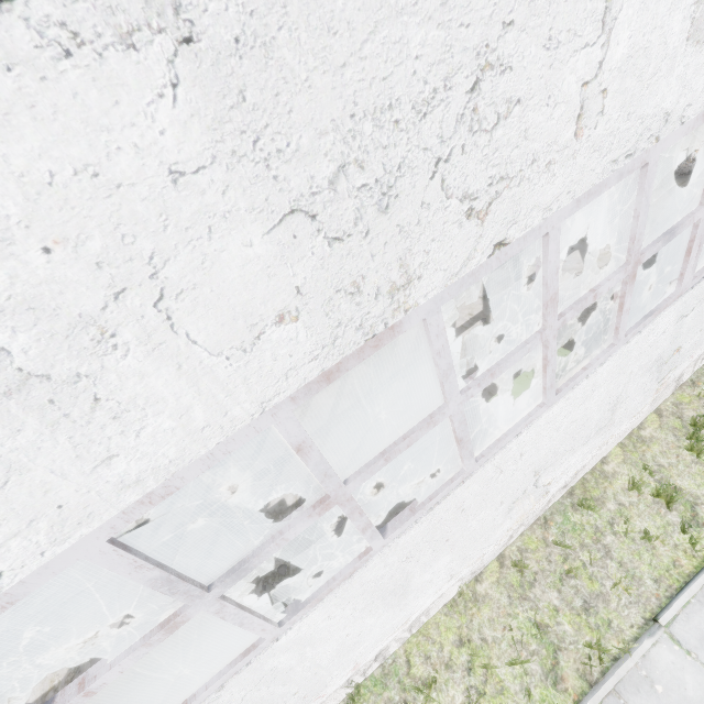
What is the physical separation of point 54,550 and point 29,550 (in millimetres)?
109

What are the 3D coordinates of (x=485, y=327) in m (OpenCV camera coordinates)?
(3.59, -0.66, 9.45)

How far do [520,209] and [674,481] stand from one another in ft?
19.3

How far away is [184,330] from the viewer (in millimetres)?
1747

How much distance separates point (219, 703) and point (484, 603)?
12.5 ft

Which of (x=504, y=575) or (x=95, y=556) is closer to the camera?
(x=95, y=556)

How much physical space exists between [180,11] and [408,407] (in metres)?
7.80

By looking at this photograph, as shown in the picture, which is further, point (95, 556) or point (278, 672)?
point (278, 672)

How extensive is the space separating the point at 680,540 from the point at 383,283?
612cm

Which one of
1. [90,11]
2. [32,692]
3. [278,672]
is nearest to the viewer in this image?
[90,11]

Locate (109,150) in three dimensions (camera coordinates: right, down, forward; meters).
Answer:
(-0.91, -0.76, 1.33)

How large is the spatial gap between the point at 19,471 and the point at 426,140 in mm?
2642

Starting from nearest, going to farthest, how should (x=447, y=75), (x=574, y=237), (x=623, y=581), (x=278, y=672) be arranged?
(x=447, y=75) < (x=278, y=672) < (x=623, y=581) < (x=574, y=237)

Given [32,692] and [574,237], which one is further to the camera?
[574,237]

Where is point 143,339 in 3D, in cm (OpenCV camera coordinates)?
(-99, -6, 167)

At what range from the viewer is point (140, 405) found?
180cm

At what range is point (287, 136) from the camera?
1602mm

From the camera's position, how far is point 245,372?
6.61ft

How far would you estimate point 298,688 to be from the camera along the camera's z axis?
4176 mm

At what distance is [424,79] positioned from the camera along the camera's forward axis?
1794mm

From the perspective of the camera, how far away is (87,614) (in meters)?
7.30

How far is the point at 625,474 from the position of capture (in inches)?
233

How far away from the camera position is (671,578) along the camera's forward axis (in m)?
4.82
